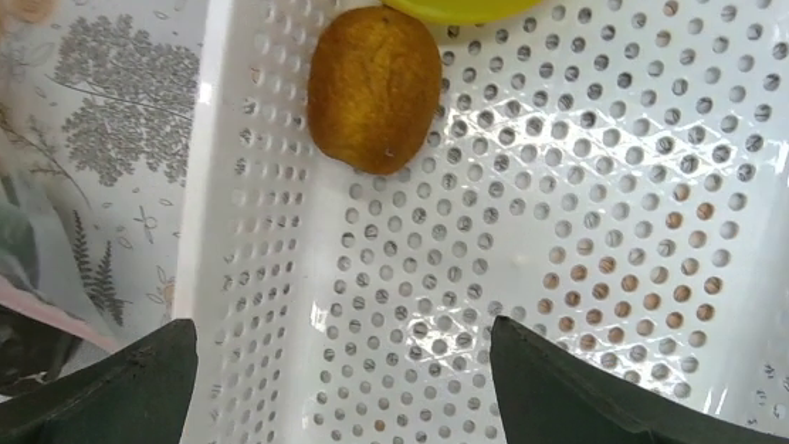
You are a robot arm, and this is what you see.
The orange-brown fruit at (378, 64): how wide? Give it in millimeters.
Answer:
Around 52 millimeters
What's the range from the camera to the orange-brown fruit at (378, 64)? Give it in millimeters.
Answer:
Around 214 millimeters
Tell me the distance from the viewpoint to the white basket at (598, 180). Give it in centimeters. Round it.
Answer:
Around 24 centimeters
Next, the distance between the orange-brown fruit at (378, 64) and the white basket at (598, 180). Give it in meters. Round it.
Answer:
Around 0.11 meters
